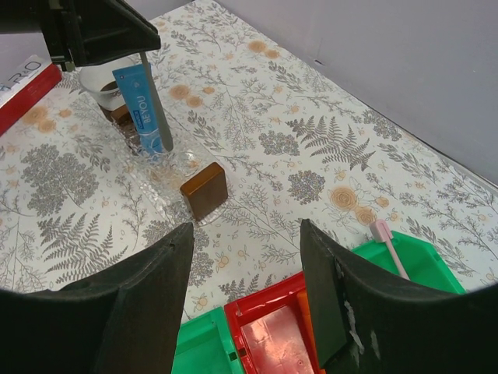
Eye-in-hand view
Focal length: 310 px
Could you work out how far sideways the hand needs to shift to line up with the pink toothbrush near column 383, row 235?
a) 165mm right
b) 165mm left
a
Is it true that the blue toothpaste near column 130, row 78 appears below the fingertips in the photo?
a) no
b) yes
a
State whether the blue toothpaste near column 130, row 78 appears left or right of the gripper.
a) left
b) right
a
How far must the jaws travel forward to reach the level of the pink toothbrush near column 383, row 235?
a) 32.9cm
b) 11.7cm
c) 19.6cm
b
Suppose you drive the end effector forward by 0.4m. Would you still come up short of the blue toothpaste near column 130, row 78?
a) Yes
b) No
b
